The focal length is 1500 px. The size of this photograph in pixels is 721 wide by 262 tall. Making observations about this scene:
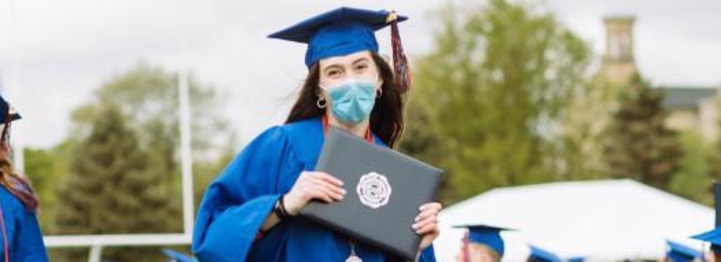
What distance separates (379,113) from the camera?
192 inches

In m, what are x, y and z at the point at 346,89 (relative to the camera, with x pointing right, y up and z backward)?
(-0.04, 0.13, -4.58)

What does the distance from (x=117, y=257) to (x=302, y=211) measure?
164ft

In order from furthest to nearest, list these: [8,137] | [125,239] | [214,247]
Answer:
1. [125,239]
2. [8,137]
3. [214,247]

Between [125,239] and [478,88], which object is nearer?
[125,239]

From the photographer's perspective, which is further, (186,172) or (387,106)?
(186,172)

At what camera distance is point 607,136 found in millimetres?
60658

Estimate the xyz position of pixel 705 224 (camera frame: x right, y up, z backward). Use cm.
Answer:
(505, -137, -2204)

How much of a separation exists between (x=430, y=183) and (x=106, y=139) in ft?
178

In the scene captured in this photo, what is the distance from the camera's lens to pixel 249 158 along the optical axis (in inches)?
180

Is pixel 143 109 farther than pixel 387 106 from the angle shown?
Yes

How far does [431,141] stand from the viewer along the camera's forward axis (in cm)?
5308

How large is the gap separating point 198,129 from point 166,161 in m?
2.24

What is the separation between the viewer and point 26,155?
231 ft

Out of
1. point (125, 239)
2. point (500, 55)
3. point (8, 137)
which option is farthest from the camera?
point (500, 55)

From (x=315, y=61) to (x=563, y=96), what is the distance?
54.2 meters

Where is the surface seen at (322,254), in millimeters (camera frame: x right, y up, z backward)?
(-114, -366, -4426)

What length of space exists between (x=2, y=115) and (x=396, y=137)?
7.62 feet

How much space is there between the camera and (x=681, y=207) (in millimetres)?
22473

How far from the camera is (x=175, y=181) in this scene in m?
61.9

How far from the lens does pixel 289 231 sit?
4479 mm

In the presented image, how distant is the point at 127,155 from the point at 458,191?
12922 mm

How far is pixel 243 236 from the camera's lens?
14.1 ft
